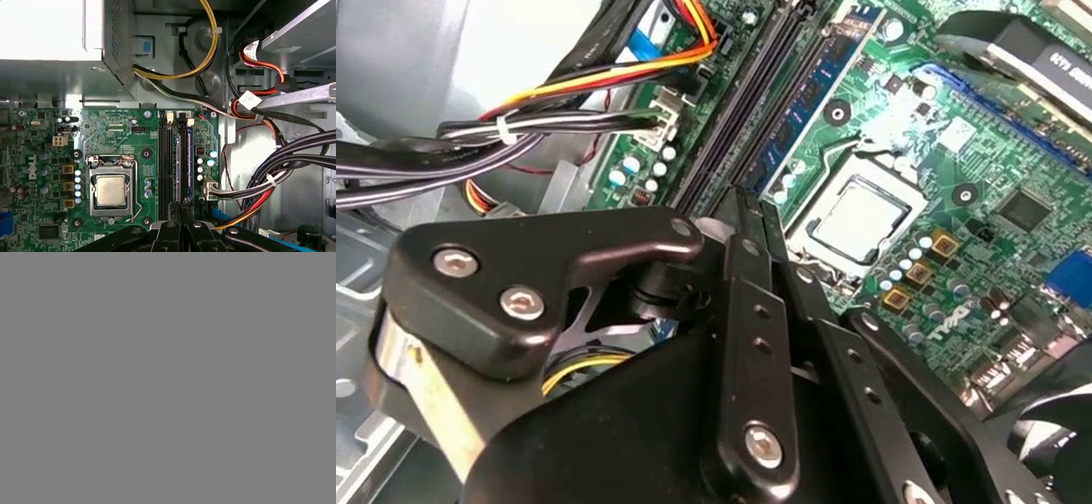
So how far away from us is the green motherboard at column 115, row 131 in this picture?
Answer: ~22.6 cm
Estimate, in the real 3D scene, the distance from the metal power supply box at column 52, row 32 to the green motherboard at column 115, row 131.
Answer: ~14.9 cm
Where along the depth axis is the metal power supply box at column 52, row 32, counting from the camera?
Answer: ~8.3 cm
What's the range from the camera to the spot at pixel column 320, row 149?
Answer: ~26.0 cm
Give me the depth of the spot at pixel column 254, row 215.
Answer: ~18.4 cm
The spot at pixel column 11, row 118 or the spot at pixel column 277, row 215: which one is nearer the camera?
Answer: the spot at pixel column 11, row 118
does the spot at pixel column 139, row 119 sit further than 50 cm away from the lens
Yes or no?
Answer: no
